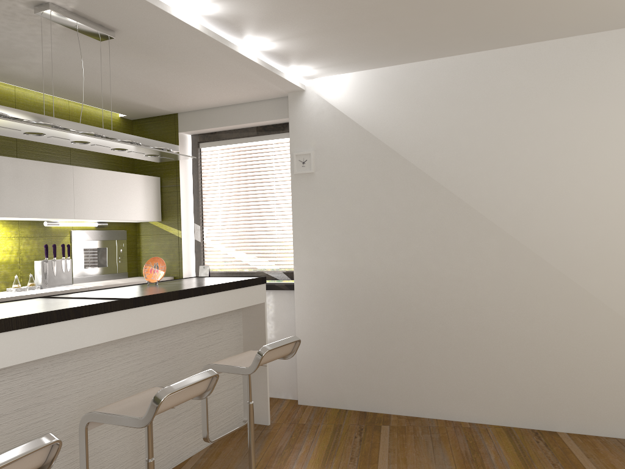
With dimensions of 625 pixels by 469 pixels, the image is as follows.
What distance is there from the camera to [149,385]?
3.23m

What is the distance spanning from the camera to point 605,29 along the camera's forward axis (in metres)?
3.63

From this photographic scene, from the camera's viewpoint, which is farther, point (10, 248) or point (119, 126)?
point (119, 126)

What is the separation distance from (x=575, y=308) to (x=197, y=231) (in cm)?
341

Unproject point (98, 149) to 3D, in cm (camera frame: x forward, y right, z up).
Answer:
(324, -128, 51)

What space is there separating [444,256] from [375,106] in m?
1.31

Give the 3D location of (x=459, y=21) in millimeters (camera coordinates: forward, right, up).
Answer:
(3409, 925, 1344)

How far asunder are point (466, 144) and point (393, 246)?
0.95 m

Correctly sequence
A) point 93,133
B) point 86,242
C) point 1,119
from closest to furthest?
point 1,119, point 93,133, point 86,242

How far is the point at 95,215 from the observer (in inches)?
179

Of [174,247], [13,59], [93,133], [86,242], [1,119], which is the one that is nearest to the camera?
[1,119]

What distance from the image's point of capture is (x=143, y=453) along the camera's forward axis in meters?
3.17

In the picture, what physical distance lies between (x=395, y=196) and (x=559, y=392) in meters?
1.83

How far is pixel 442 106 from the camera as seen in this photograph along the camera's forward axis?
13.5ft

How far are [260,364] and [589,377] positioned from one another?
7.69 feet

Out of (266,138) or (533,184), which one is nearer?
(533,184)

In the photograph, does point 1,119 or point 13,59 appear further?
point 13,59

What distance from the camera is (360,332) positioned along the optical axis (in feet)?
14.4

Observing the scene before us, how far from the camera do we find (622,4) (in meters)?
3.24

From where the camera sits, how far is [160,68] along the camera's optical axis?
12.7 feet

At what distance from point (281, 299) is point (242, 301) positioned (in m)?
1.00

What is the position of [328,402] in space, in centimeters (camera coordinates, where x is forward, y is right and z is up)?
(451, 13, -140)

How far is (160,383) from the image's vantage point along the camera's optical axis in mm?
3327
